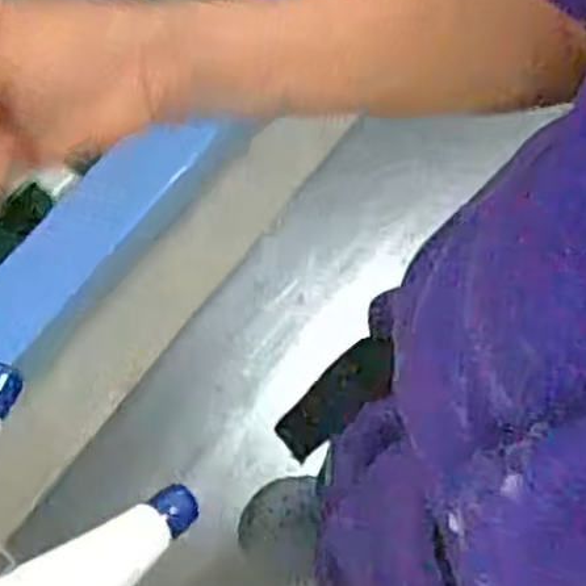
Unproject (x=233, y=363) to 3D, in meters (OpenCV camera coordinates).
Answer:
(-0.104, 0.118, 1.549)

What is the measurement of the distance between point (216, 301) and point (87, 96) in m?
1.218

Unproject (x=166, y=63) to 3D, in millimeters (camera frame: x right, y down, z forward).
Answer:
(-54, -98, 377)

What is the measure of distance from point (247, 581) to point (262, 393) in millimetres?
289

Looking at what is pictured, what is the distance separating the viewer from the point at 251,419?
59.65 inches

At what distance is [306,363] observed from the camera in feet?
4.797

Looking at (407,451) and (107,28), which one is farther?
(407,451)

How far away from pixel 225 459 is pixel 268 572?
0.200 m

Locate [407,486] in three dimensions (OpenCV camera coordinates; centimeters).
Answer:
(5.5, 9.5, 46.8)

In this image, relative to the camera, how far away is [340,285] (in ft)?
4.669

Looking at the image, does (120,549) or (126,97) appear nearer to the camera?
(120,549)

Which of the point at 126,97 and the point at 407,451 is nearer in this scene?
the point at 126,97

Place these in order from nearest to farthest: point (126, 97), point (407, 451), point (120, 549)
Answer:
1. point (120, 549)
2. point (126, 97)
3. point (407, 451)

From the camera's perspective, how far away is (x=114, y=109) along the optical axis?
1.235 ft

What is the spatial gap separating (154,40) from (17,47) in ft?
0.190

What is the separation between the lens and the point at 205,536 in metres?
1.499

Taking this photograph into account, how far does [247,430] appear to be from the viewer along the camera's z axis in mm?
1526

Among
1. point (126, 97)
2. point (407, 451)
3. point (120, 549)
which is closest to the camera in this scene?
point (120, 549)

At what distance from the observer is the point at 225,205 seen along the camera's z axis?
1.519 m

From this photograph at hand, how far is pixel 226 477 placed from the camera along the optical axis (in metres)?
1.540

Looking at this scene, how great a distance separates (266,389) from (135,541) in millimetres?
1156

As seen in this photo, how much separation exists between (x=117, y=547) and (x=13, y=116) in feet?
0.577

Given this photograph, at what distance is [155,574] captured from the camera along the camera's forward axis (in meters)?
1.443
